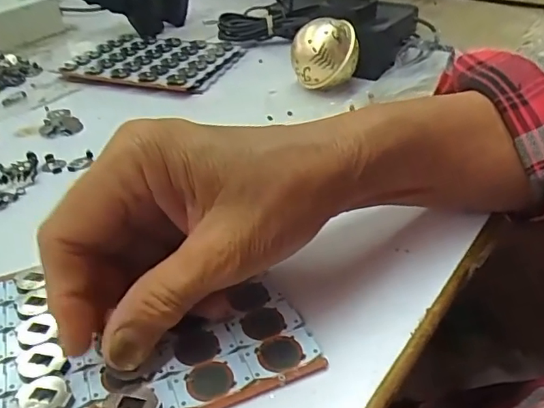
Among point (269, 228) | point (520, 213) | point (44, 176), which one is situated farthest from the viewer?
point (44, 176)

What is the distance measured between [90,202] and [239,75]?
0.315 m

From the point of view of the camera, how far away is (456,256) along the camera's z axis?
0.894 feet

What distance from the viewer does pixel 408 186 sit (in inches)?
9.46

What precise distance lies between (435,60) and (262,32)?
0.591ft

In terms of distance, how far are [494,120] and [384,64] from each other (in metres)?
0.234

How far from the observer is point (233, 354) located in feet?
0.704

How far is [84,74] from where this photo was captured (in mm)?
470

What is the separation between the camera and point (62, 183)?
342 mm

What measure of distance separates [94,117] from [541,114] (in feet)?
1.065

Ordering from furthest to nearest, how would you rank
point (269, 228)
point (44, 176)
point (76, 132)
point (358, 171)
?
point (76, 132) → point (44, 176) → point (358, 171) → point (269, 228)

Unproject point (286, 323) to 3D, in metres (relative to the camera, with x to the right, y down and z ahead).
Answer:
(0.006, 0.052, 0.226)

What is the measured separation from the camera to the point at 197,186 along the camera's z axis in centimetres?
19.2

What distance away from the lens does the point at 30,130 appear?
0.400m

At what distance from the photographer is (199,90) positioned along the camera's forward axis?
0.449m

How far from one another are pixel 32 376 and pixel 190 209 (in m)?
0.092

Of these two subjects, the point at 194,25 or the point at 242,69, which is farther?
the point at 194,25

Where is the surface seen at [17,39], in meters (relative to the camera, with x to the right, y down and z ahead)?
(-0.285, -0.184, 0.579)

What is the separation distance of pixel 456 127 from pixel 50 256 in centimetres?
18.4

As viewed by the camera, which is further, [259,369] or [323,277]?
[323,277]

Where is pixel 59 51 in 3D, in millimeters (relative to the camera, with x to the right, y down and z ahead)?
(-224, -161, 545)

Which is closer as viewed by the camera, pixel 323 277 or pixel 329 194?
pixel 329 194

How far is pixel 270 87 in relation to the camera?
1.483ft
